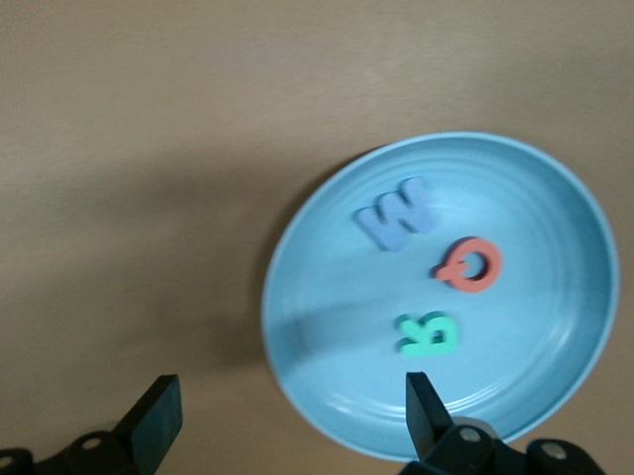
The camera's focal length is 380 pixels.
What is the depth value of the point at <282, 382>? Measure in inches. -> around 8.4 in
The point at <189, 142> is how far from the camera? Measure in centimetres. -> around 20.5 cm
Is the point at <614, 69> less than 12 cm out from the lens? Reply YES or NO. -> NO
